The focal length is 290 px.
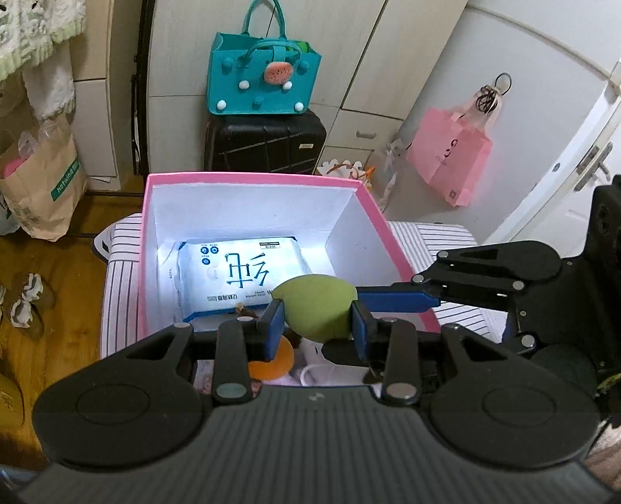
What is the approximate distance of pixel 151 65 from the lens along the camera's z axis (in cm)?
62.7

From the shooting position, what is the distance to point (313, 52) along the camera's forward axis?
690mm

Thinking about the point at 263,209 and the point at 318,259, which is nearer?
the point at 263,209

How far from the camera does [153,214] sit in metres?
0.217

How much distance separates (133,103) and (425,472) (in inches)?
48.97

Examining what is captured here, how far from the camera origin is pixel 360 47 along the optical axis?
809 mm

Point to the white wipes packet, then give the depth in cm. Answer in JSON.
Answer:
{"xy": [237, 271], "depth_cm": 25.6}

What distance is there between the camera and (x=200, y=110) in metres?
0.811

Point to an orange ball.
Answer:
(272, 359)

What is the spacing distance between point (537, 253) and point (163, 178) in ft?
0.896

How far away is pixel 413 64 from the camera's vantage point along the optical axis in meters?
0.912

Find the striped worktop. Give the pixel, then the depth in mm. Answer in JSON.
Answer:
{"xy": [439, 237], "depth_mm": 459}

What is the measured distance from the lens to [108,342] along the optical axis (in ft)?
0.654

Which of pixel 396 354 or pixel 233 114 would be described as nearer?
pixel 396 354

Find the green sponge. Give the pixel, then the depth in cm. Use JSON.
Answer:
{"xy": [314, 306], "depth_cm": 14.7}

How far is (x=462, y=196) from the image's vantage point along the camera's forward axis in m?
0.855

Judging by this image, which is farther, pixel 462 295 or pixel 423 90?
pixel 423 90

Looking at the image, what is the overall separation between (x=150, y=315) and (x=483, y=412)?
177 mm

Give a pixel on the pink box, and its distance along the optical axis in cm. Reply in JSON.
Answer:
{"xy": [388, 237], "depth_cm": 25.0}

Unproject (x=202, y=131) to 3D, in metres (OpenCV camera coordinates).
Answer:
(-0.374, -0.363, 0.874)

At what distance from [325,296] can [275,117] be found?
28.84 inches

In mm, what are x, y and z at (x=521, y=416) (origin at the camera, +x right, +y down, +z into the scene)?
(43, 37, 39)
